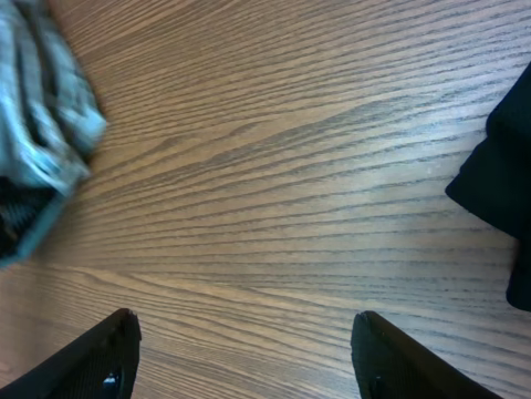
Is the black garment at pixel (527, 184) on the gripper's right or left side?
right

How far past the fingertips, in the pointing direction, is the black garment at pixel (527, 184)? Round it. Say it as you would aloud.
eight centimetres

